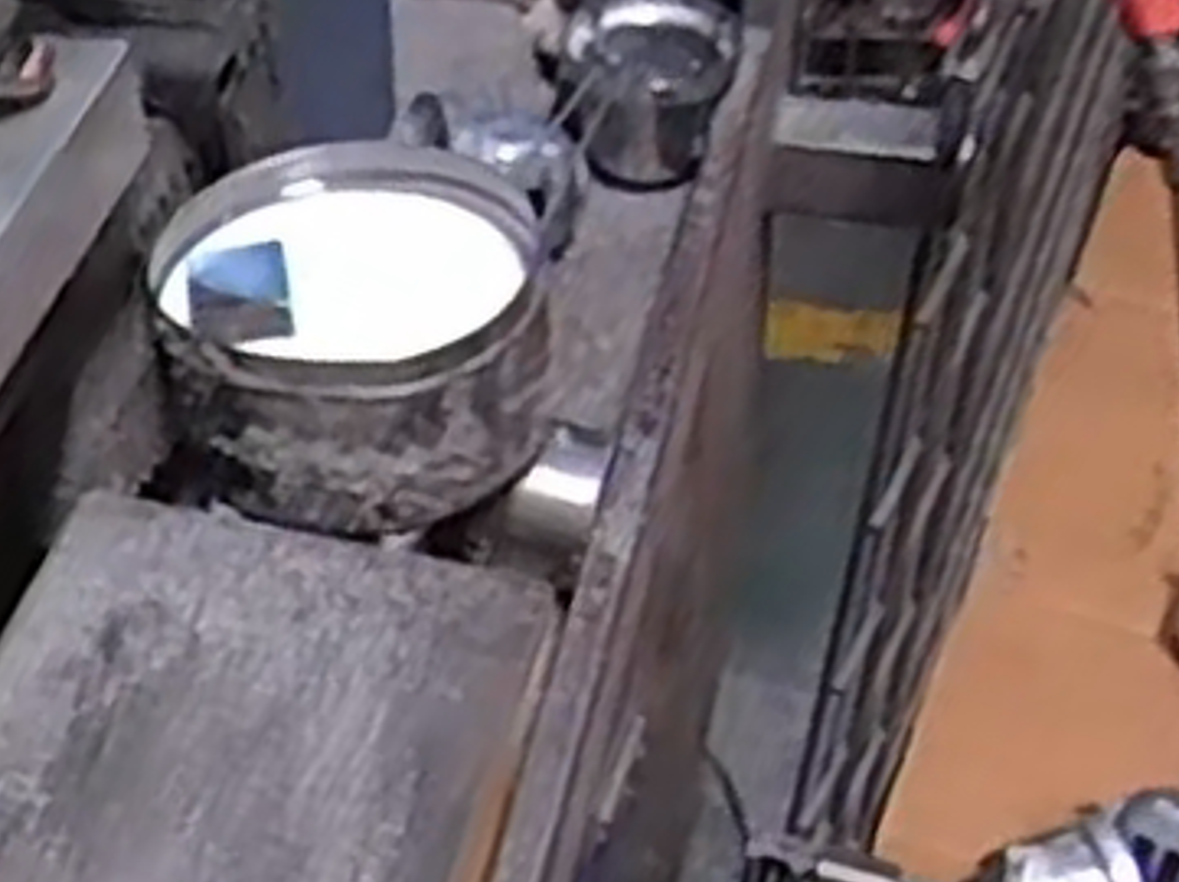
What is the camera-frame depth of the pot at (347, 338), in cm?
81.4
